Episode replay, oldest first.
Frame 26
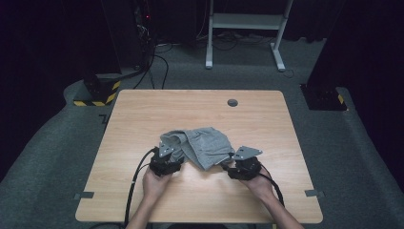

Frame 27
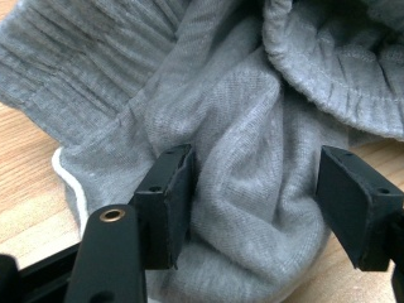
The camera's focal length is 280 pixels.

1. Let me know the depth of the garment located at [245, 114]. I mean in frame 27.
8.5 cm.
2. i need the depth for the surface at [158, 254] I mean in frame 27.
7.0 cm.
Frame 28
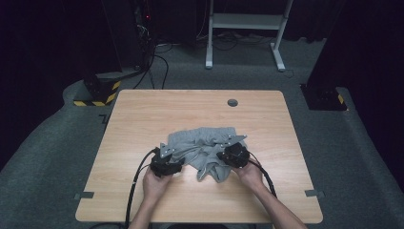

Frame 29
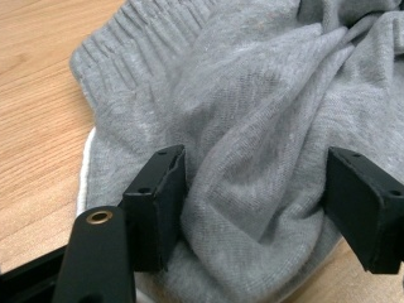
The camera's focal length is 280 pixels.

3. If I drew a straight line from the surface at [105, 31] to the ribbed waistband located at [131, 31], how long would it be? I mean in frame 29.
1.4 cm.
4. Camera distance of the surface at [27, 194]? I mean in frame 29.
12.1 cm.
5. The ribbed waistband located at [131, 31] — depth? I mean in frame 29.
14.7 cm.
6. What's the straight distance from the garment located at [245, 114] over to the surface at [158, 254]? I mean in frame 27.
4.7 cm.
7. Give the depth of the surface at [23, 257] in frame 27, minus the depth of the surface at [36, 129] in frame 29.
-3.4 cm.
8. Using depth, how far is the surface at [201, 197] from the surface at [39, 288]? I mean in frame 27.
4.2 cm.
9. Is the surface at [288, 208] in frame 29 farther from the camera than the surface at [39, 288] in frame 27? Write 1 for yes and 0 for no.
1
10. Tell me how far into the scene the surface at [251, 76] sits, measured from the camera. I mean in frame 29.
8.4 cm.
